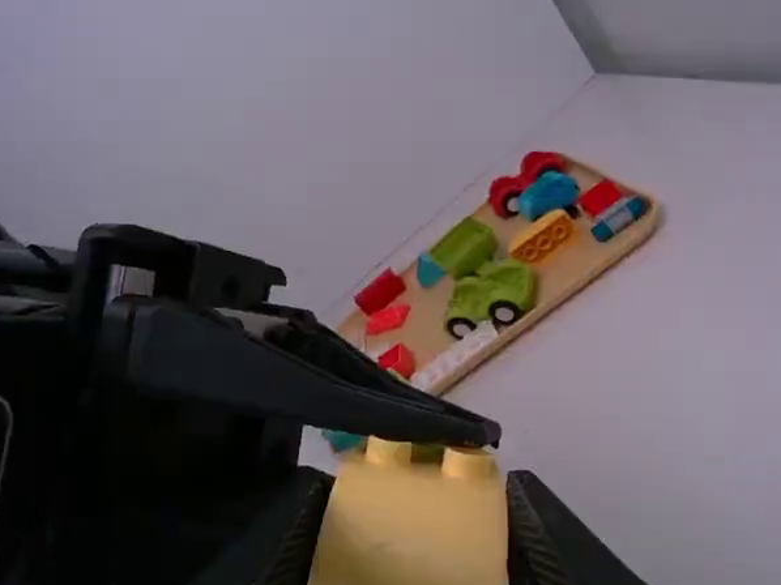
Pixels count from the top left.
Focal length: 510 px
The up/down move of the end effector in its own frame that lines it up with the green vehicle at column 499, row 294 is 11 cm down.
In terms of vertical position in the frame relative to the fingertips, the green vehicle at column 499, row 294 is further up.
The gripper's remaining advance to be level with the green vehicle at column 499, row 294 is 35 cm.
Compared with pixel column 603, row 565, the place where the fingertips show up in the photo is higher.
